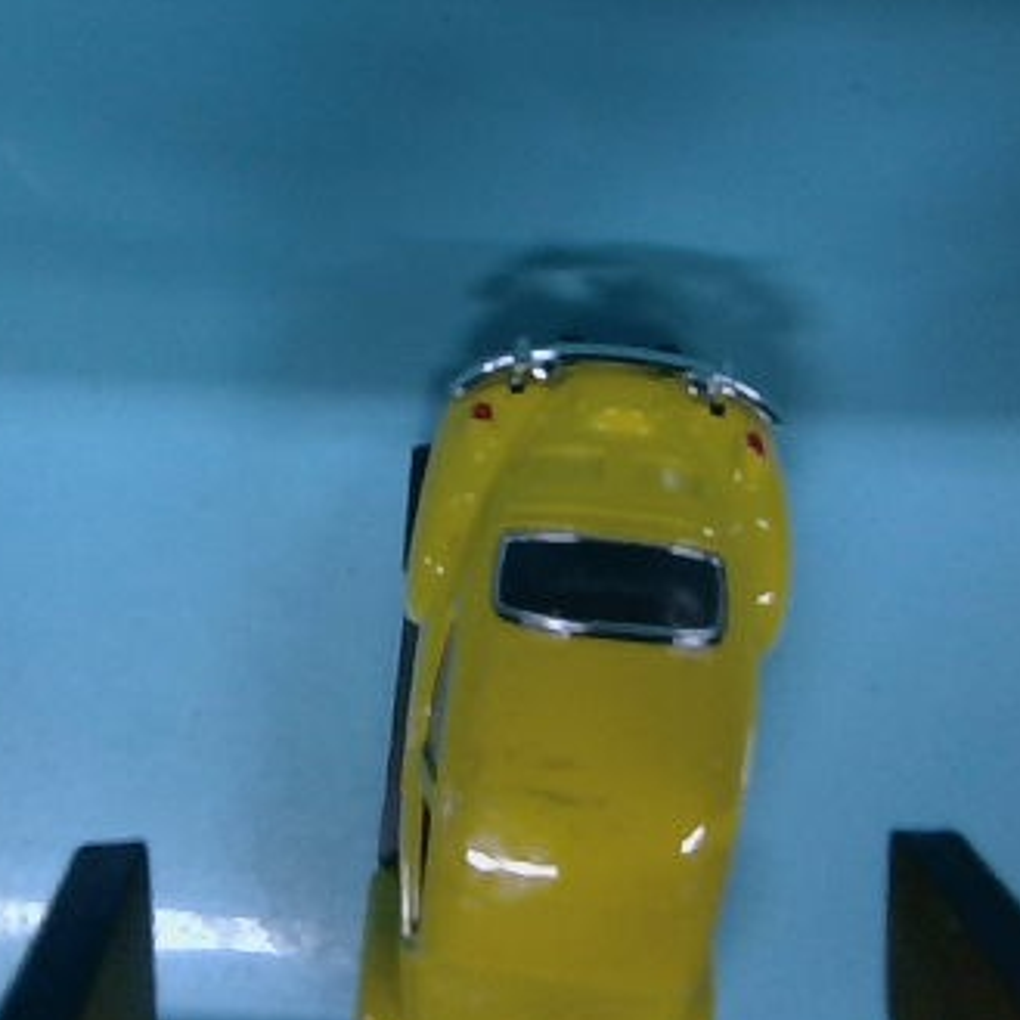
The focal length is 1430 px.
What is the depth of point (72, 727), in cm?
20.2
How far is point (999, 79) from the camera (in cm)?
17.5
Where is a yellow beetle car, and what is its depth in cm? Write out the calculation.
Location: (596, 500)
Edges: (396, 715), (748, 752)
Span in pixels = sqrt((748 - 396)^2 + (752 - 715)^2) = 354 px
Physical span: about 4.3 cm
Distance = focal length * physical span / span in pixels = 1430 * 4.3 / 354 = 17.4 cm
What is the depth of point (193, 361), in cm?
18.9
